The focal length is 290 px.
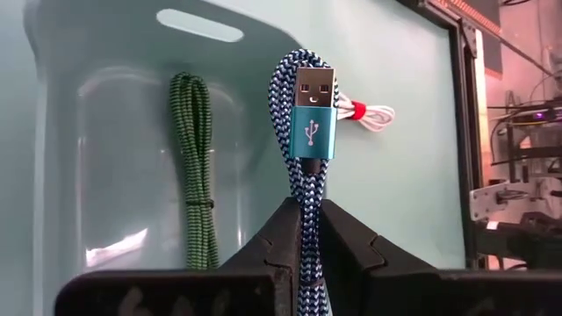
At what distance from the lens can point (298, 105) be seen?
100mm

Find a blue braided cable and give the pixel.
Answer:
(287, 96)

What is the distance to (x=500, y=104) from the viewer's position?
117.85 inches

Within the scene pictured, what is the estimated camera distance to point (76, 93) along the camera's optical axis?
0.546 feet

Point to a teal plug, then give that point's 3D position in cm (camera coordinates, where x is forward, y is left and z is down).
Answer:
(313, 111), at (9.9, -1.1, -1.7)

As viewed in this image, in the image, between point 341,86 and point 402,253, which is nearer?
point 402,253

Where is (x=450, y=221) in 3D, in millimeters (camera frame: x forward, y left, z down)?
(459, -273, 99)

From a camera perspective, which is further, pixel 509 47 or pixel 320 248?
pixel 509 47

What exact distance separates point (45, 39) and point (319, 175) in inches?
4.79

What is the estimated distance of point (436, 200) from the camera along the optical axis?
43.4 centimetres

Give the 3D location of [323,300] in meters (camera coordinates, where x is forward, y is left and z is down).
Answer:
(0.092, -0.013, 0.046)

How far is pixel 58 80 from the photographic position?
14.0cm

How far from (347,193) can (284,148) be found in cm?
22.4

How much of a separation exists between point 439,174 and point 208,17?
16.53 inches

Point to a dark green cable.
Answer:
(195,175)

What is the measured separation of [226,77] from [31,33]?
4.70 inches

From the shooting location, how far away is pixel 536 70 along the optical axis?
3834 millimetres

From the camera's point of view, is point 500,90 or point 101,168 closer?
point 101,168

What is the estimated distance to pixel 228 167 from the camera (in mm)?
225

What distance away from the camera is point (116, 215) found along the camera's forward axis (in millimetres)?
176
